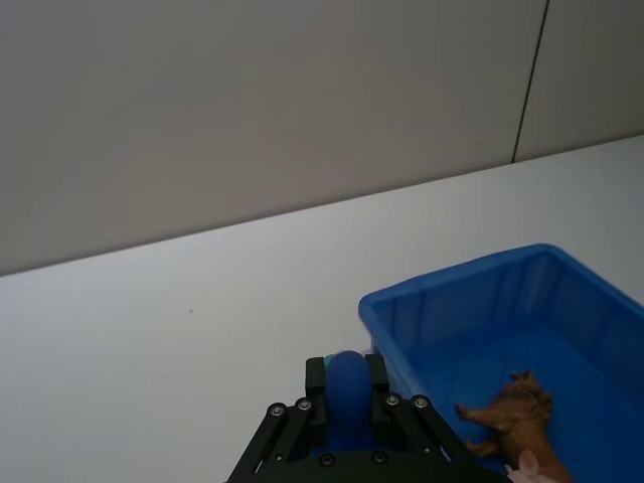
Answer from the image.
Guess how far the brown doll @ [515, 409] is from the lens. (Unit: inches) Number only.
9.4
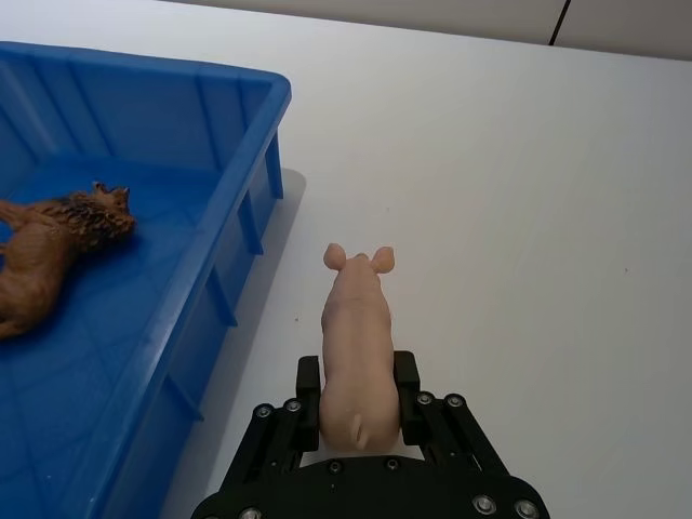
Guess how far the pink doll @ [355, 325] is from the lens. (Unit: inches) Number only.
6.4
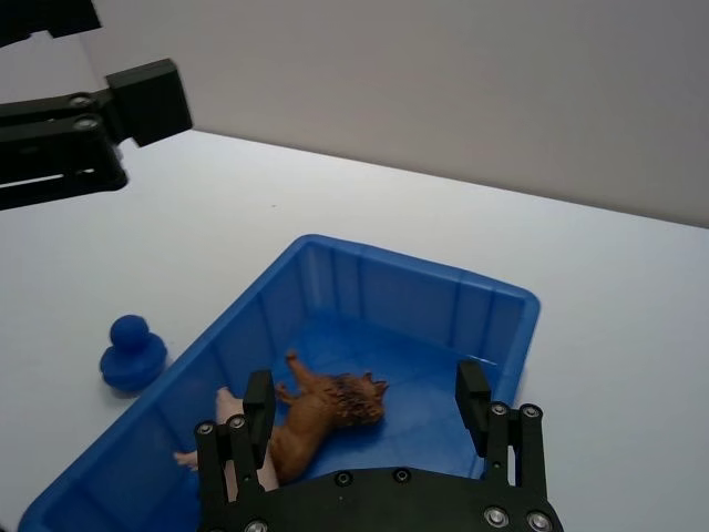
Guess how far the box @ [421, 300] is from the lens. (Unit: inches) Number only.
12.4
